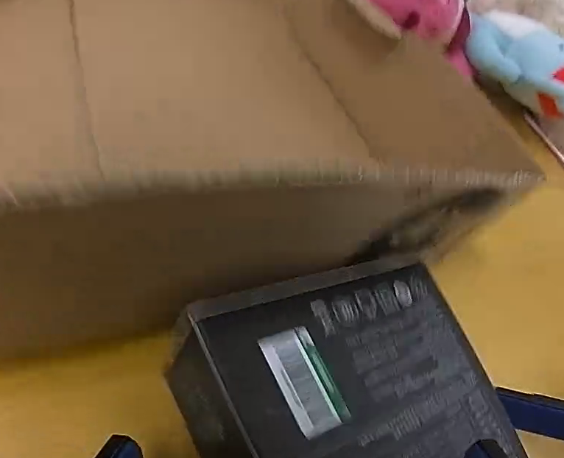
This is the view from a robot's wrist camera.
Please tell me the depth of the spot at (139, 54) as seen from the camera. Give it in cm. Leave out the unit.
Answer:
23.5
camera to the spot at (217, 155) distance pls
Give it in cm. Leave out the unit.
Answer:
21.0
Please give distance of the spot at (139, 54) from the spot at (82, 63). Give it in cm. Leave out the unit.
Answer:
3.6
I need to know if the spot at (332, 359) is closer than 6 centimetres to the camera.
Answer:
no
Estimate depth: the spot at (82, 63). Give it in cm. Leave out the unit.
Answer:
21.1
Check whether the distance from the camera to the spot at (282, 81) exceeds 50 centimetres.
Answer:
no
